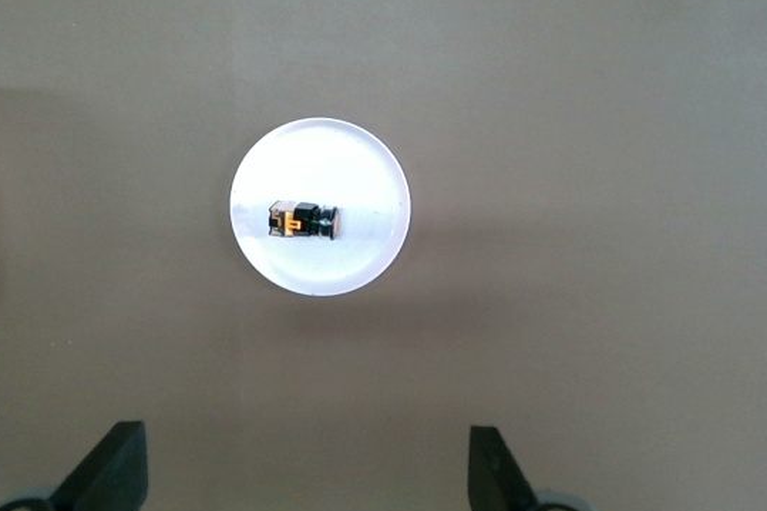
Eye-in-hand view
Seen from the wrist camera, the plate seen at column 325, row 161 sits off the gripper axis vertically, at 9.1 centimeters up.
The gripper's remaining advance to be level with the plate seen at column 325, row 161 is 42.2 centimeters.
